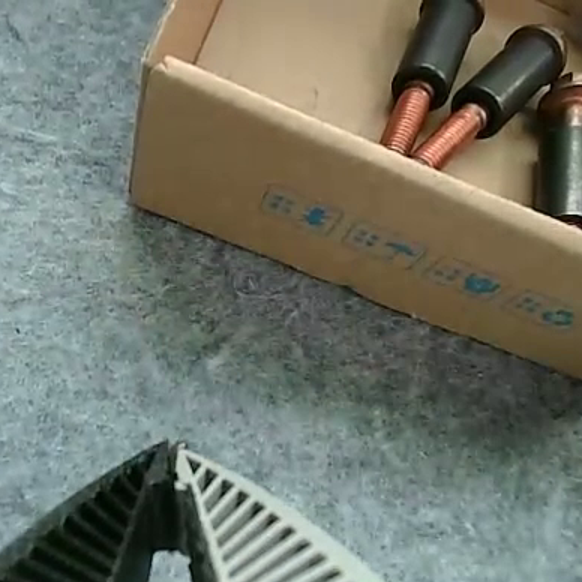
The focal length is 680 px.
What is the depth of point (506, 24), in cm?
23.3
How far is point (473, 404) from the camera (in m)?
0.184
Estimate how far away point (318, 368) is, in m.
0.180
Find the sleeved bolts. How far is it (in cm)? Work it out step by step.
Pixel: (485, 93)
Opposite edges: (471, 80), (510, 119)
Apparent span = sqrt((510 - 471)^2 + (119 - 80)^2) = 55 px
Actual span ≈ 1.7 cm
Distance = focal length * actual span / apparent span = 680 * 1.7 / 55 = 21.0 cm
